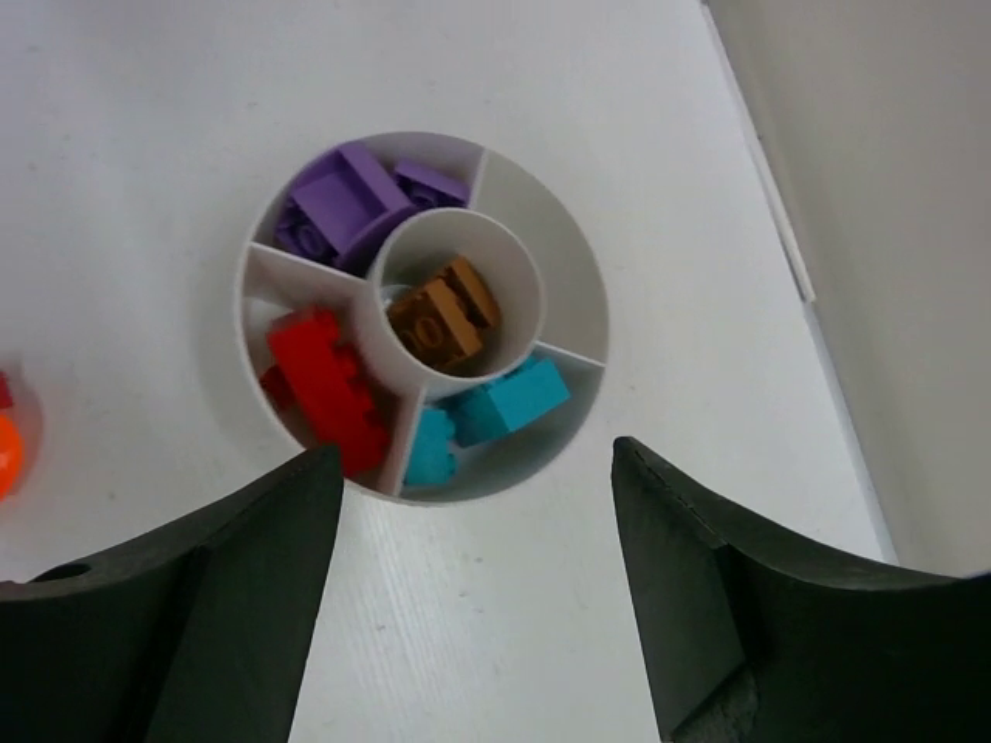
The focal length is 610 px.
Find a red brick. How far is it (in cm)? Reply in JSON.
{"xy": [325, 387], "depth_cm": 22.9}
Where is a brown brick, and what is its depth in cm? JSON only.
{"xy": [445, 311], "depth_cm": 23.3}
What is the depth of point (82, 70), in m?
0.285
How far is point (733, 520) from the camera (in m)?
0.092
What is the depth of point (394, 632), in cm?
30.2
